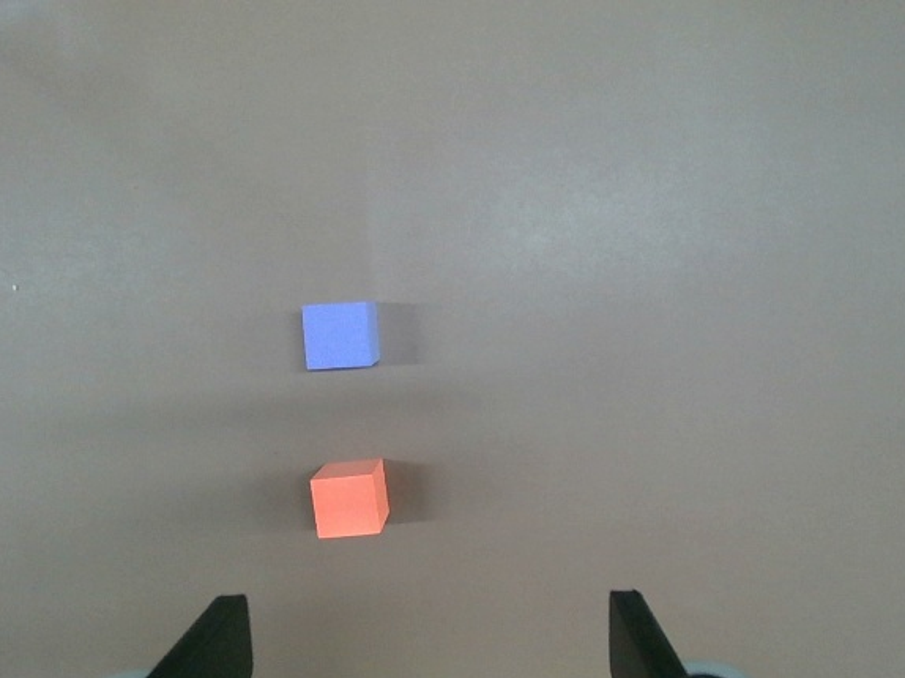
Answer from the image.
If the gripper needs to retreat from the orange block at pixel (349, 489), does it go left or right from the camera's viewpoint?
Right
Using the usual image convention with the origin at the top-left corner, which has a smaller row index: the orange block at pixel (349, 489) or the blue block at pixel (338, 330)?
The blue block
